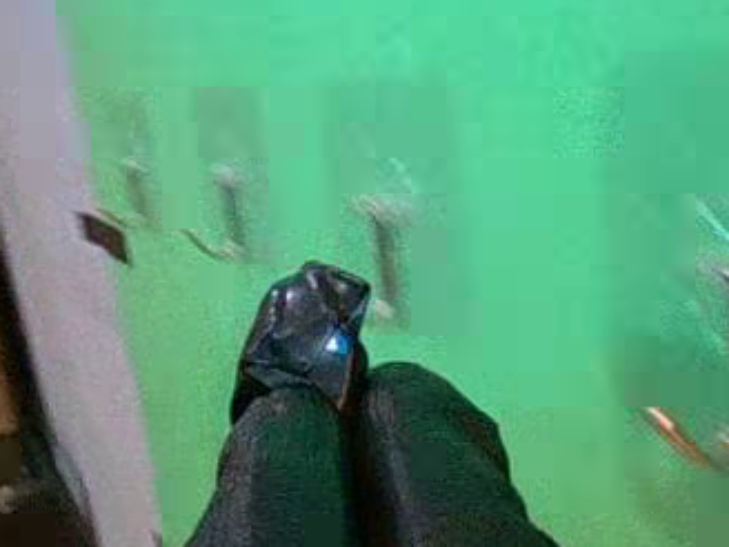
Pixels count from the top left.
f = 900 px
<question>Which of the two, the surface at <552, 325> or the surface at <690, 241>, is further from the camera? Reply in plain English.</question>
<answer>The surface at <552, 325>, it's more distant.</answer>
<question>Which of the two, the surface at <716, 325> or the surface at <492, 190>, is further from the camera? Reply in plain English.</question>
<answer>The surface at <492, 190>, it's more distant.</answer>
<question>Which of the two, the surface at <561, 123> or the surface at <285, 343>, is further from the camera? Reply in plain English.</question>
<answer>The surface at <561, 123>, it's more distant.</answer>
